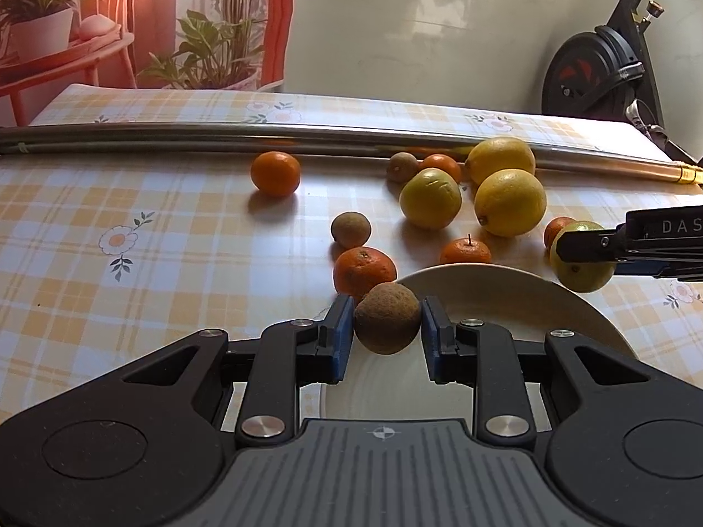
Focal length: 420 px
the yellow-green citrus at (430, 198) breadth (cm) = 4.7
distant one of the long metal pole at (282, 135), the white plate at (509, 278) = long metal pole
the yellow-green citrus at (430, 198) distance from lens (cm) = 30.5
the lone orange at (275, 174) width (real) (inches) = 1.6
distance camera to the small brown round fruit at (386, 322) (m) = 0.136
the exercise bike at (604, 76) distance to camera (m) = 1.155
